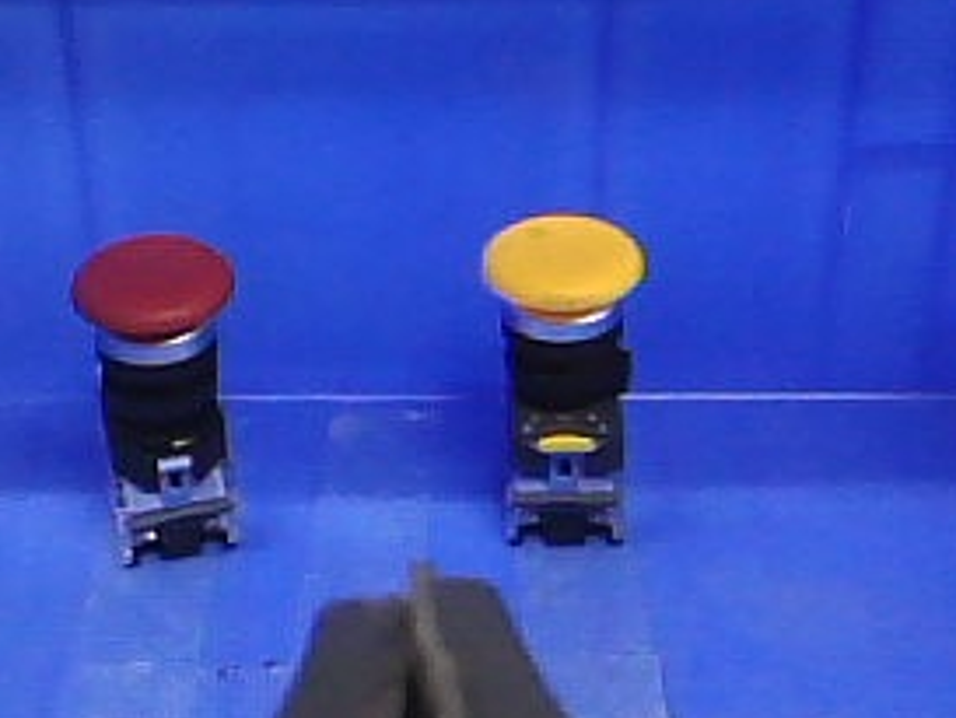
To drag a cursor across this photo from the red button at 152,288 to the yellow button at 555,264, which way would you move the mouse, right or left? right
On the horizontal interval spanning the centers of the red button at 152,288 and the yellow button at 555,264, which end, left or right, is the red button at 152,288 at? left
